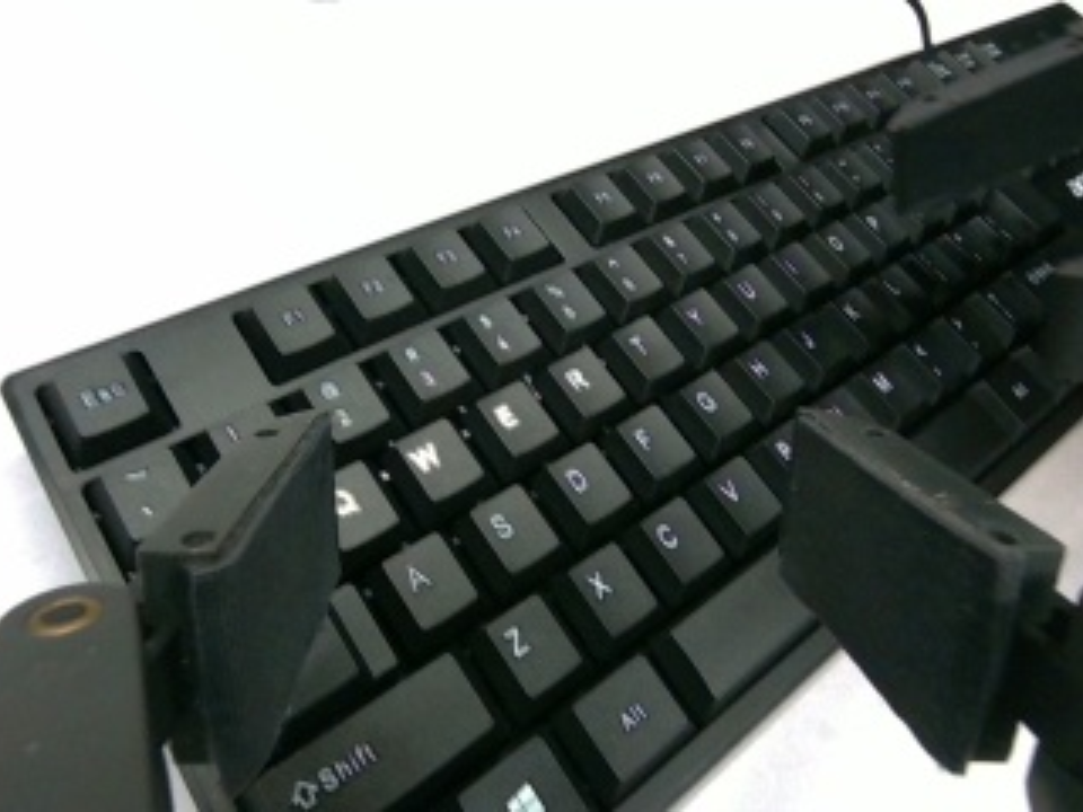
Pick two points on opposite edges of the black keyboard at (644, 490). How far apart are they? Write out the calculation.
Actual size ≈ 13.4 cm
Edge pixels: (540, 186), (732, 743)
Size in pixels = √((732 - 540)² + (743 - 186)²) = 589 px
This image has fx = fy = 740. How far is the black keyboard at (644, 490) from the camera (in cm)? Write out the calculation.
Depth = focal length × actual size / size in pixels = 740 × 13.4 / 589 = 16.8 cm
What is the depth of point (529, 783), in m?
0.119
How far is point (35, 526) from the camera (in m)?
0.140
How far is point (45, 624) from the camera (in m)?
0.064
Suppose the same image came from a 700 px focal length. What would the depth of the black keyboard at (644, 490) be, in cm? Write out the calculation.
Depth = focal length × actual size / size in pixels = 700 × 13.4 / 589 = 15.9 cm
